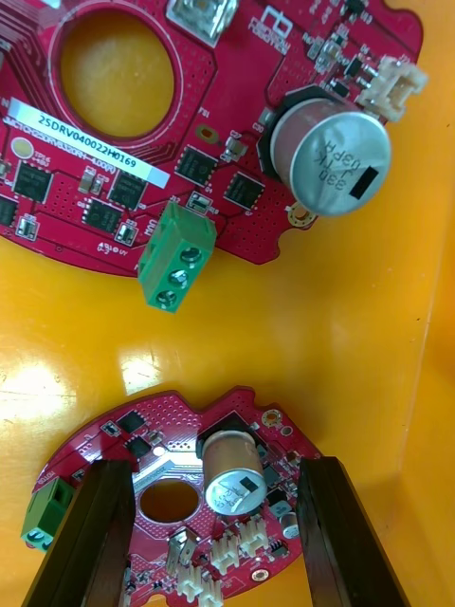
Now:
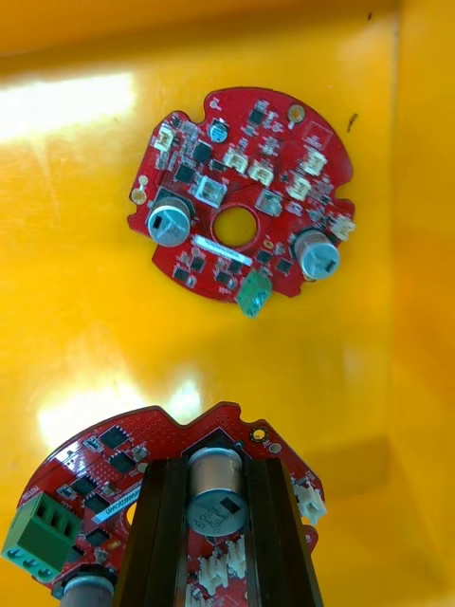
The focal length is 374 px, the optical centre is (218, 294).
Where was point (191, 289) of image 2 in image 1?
[30, 245]
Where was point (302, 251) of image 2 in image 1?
[294, 142]
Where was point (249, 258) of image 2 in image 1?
[162, 169]
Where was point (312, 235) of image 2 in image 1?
[319, 104]
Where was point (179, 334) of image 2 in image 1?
[24, 342]
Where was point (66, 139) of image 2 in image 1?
out of view
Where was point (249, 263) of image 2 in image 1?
[162, 181]
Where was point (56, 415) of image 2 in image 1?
out of view
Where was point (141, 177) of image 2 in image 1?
out of view
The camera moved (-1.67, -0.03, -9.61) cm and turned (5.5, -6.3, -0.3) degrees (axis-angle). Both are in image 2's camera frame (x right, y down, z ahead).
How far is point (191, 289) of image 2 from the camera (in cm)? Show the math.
In image 1: (30, 245)
Lens distortion: small
Corrected for the turn = (30, 245) rotated by (-5.5, 6.3, 0.3) degrees = (80, 282)
Parallax in x = 80 - 191 = -111 px
Pixels from centre = 80 - 218 = -138 px
Depth = (focal length * move right - pixels from centre * move ahead) / parallax = (374 * (-1.67) - (-138) * (-9.61)) / (-111) = (-624.58 - 1326.18) / (-111) = -1950.76 / (-111) = 17.6 cm
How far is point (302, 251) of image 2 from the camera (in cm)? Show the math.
In image 1: (294, 142)
Lens distortion: small
Corrected for the turn = (294, 142) rotated by (-5.5, 6.3, 0.3) degrees = (335, 179)
Parallax in y = 179 - 251 = -72 px
Pixels from centre = 179 - 294 = -115 px
Depth = (focal length * move down - pixels from centre * move ahead) / parallax = (374 * (-0.03) - (-115) * (-9.61)) / (-72) = (-11.22 - 1105.15) / (-72) = -1116.37 / (-72) = 15.5 cm
